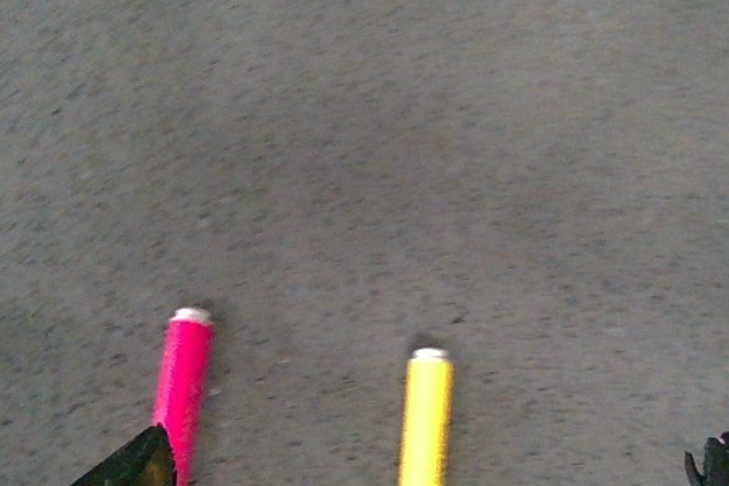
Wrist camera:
Which way should I jog the tool to line it up with the pink pen, left or right?
(A) left
(B) right
=> A
How far is the pink pen in front of your fingers, counting only the gripper's forward direction?
(A) 9.2cm
(B) 13.7cm
=> B
